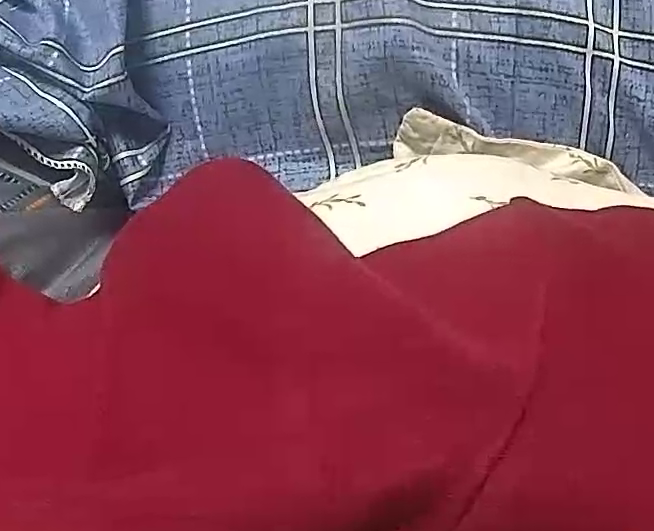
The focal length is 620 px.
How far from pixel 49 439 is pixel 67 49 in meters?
0.232

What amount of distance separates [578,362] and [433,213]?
10.9 cm

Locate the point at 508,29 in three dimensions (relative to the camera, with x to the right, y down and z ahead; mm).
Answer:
(86, -121, 282)

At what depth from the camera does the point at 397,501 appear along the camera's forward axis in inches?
4.88

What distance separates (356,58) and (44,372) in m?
0.211

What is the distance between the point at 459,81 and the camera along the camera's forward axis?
29.6 cm

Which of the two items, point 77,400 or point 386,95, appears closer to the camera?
point 77,400

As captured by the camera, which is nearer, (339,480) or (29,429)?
(339,480)

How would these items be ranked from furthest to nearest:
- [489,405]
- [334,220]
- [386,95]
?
[386,95], [334,220], [489,405]

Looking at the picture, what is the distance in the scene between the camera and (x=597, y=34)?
273 millimetres

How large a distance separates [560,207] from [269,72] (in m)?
0.165

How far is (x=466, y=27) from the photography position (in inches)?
11.30

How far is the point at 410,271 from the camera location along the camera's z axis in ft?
0.697

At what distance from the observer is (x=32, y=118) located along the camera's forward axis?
0.284 m

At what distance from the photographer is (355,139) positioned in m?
0.323

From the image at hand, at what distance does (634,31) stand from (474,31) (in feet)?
0.266

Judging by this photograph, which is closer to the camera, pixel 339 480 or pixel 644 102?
pixel 339 480

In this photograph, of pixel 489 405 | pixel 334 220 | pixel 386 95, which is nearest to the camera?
pixel 489 405

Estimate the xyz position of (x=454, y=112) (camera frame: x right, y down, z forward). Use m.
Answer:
(0.061, -0.078, 0.297)

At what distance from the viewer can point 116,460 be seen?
14.5 centimetres

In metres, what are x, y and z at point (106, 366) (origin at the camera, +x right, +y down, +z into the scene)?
(-0.062, 0.026, 0.163)

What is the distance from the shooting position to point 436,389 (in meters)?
0.142

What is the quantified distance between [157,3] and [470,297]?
25.1cm
